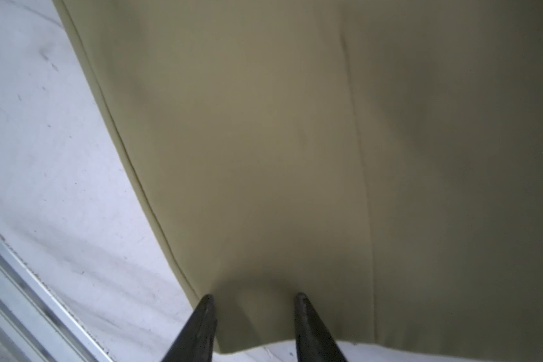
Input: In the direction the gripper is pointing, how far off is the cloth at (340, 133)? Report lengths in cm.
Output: Roughly 2.2 cm.
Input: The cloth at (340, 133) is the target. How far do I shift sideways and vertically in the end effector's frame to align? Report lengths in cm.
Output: Right by 3.3 cm, up by 6.6 cm.
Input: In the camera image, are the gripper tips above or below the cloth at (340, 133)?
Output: Below.
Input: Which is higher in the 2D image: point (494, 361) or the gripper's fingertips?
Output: The gripper's fingertips.
